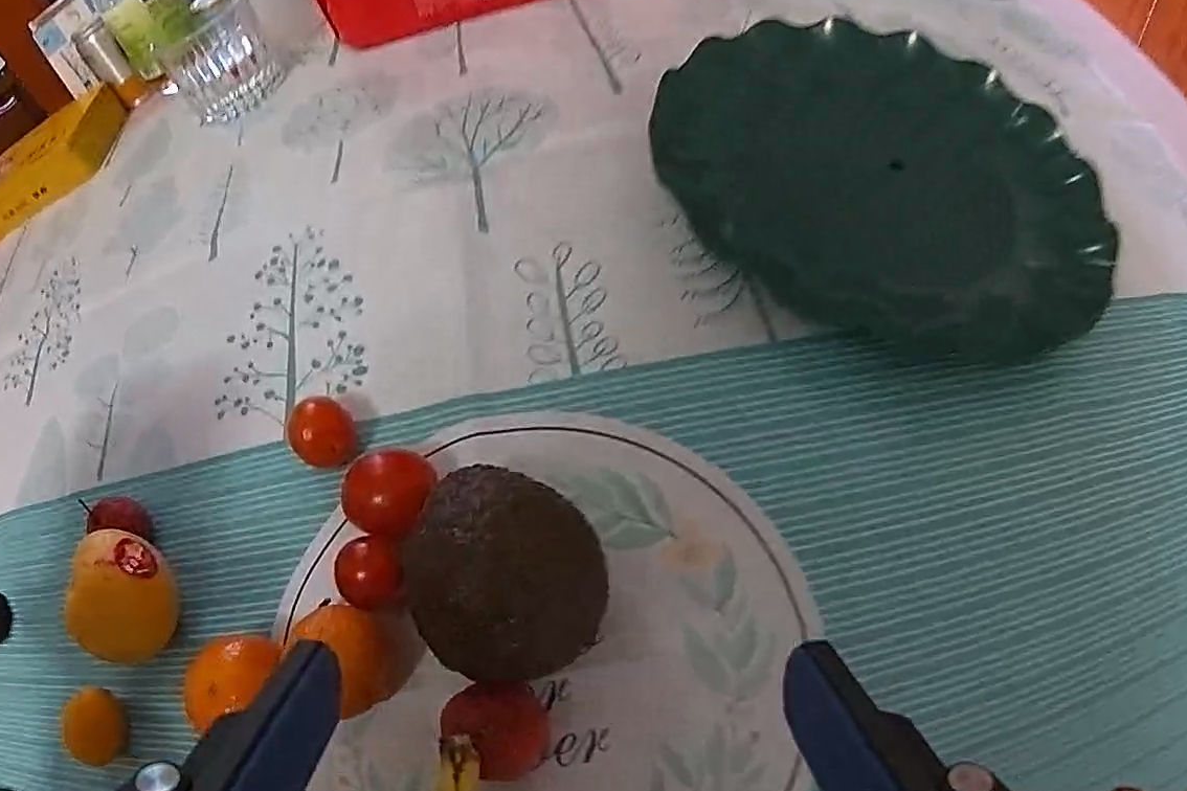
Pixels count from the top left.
(1) Which way, rightward or leftward in the camera's view, must the avocado be slid to knock into the yellow round fruit near <120, 590>?
Solution: leftward
(2) Should a person facing the camera turn right to look at the dark green scalloped plate near <905, 203>?
Solution: no
(3) Would the dark green scalloped plate near <905, 203> be on the left or right hand side of a person looking over the camera's shoulder?
Solution: right
(4) After trading the spots of the avocado and the yellow round fruit near <120, 590>, which way would the yellow round fruit near <120, 590> have moved in the picture, right or left?
Solution: right
